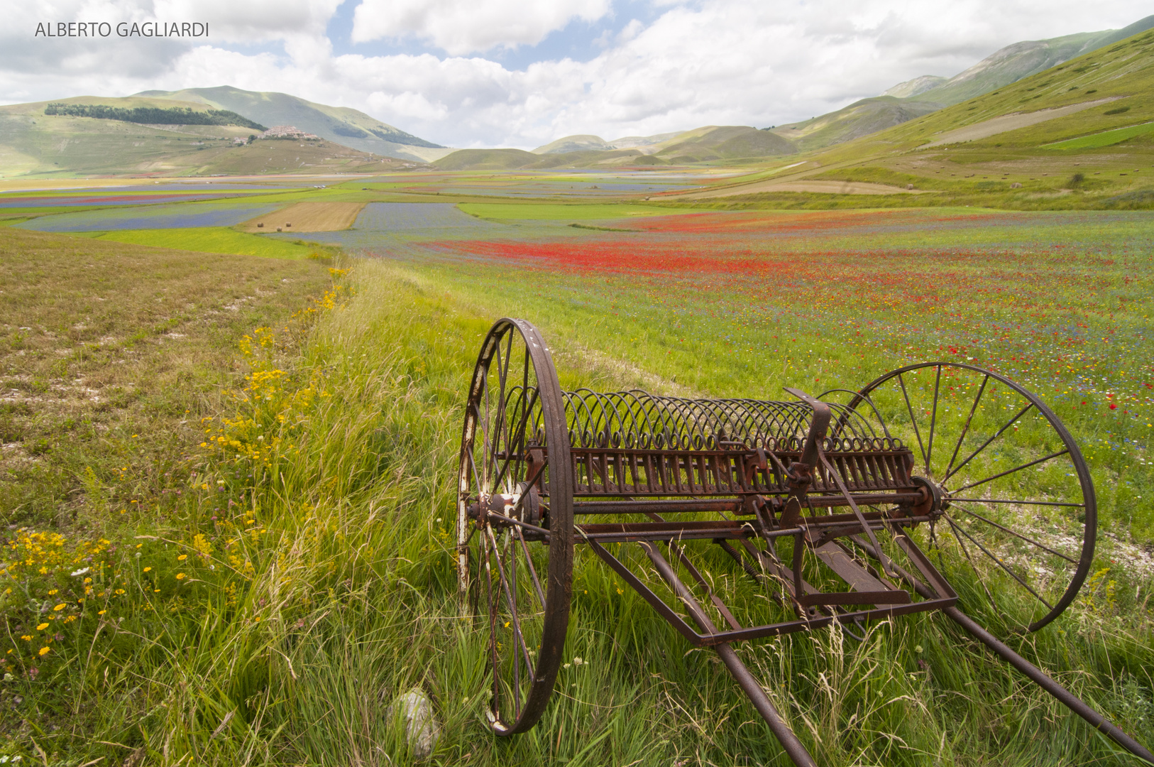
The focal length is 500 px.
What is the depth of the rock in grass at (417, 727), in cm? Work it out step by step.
Edges: (397, 698), (432, 751)
True span ≈ 28.9 cm
Apparent span = √((432 - 397)² + (751 - 698)²) = 64 px
Distance = focal length · true span / apparent span = 500 · 28.9 / 64 = 225.8 cm
